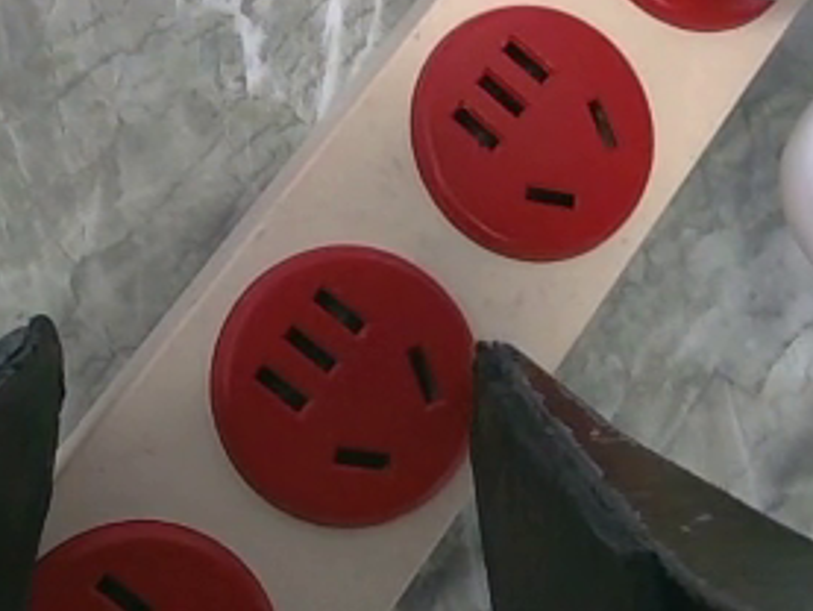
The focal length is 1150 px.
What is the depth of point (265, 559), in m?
0.147
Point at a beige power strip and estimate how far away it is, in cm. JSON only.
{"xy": [142, 459], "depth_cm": 14.6}
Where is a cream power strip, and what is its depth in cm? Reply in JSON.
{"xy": [265, 474], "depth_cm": 14.7}
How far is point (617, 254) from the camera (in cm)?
16.5
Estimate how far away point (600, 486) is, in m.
0.095
